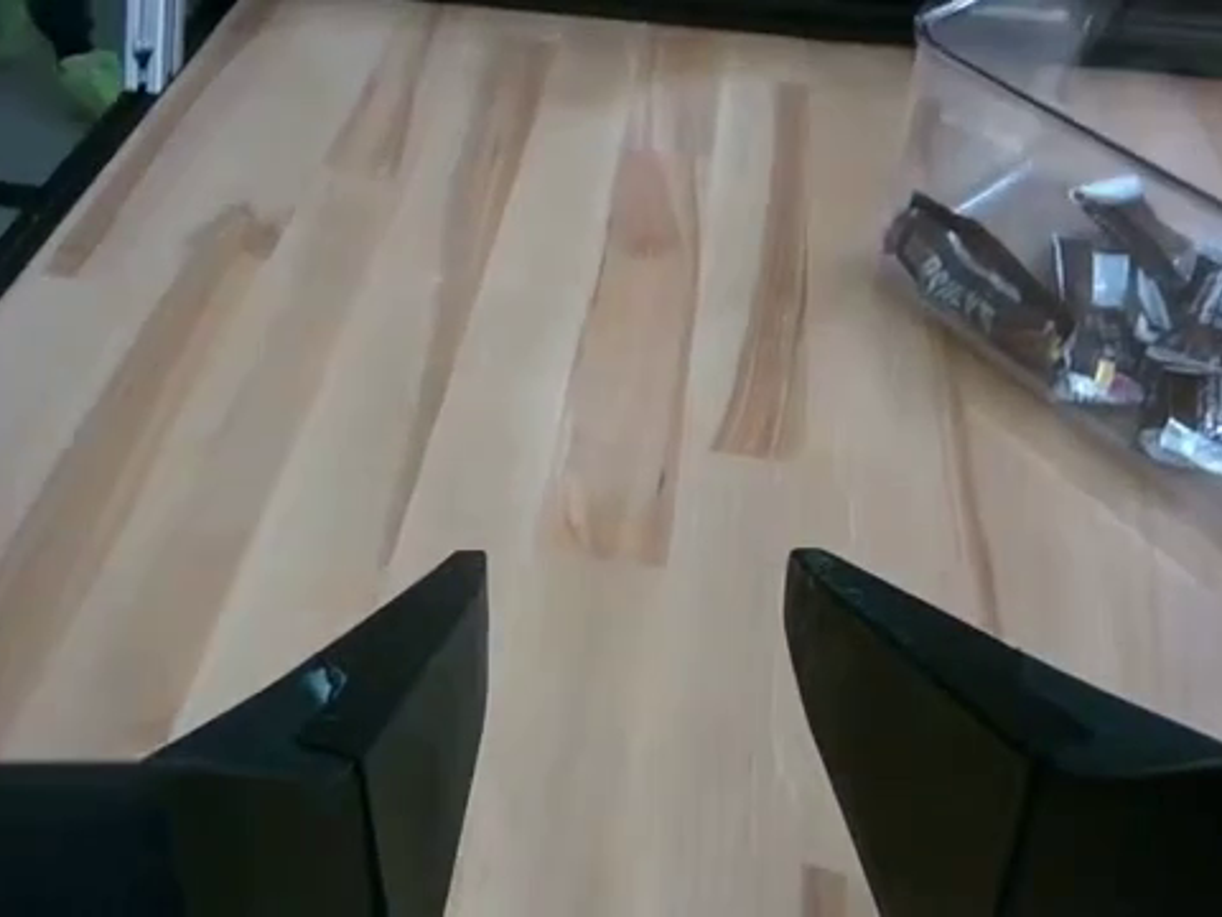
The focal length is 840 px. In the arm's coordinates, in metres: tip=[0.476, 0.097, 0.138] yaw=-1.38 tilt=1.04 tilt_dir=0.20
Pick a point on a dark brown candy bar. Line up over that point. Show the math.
Dark brown candy bar: pixel (973, 281)
Where the gripper would land: (628, 854)
Gap right in the image ≈ 0.132 m
Gap up in the image ≈ 0.189 m
Image right, in the arm's axes = (cos(yaw), sin(yaw)) = (cos(-1.38), sin(-1.38)) = (0.190, -0.982)
Image up, in the arm's axes = (-sin(yaw), cos(yaw)) = (0.982, 0.190)
Move = gap right × image right + gap up × image up = 0.132 × (0.190, -0.982) + 0.189 × (0.982, 0.190) = (0.211, -0.094) m
Goal = tip + move = (0.476, 0.097) + (0.211, -0.094) = (0.687, 0.003) m
Length of the move = √(0.211² + (-0.094)²) = 0.231 m
Lined up before the move (within 0.02 m)? 0.231 ≥ 0.02, so no
